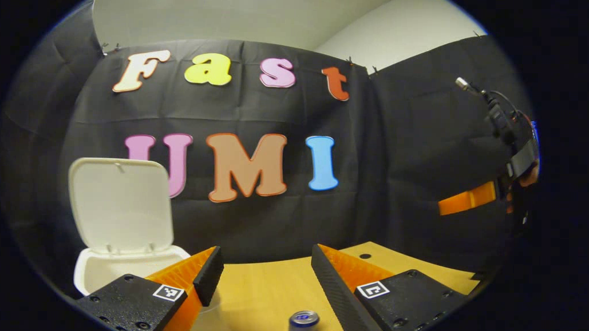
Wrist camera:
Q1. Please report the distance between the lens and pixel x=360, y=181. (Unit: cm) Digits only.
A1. 87.8

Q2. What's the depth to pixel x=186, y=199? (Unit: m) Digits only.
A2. 0.584

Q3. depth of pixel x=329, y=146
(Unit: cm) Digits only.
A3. 84.7

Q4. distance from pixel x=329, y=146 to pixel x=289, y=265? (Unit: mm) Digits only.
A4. 630

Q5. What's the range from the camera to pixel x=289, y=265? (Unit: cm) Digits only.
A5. 63.7

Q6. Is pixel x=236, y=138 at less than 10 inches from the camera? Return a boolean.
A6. false

